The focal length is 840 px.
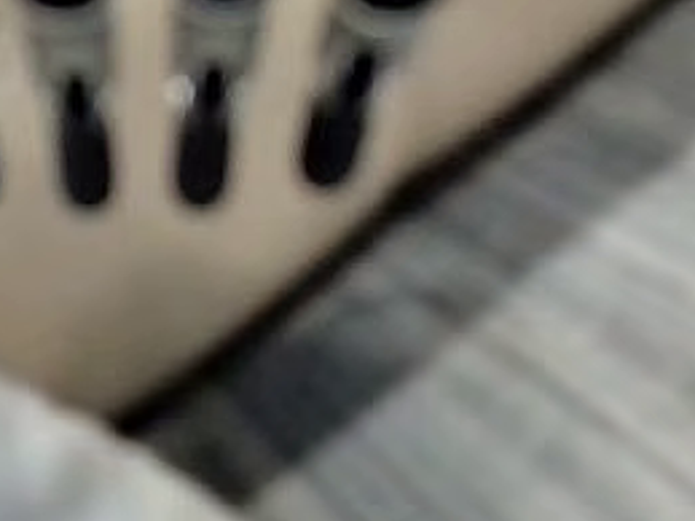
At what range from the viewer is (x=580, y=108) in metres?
0.49

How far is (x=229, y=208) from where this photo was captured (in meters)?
0.39

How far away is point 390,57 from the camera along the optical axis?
5.06 inches

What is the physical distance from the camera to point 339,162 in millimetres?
151

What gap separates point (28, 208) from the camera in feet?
1.05

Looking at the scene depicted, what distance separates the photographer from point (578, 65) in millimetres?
513

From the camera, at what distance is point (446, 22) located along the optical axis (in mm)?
400

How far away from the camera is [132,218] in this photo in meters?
0.35
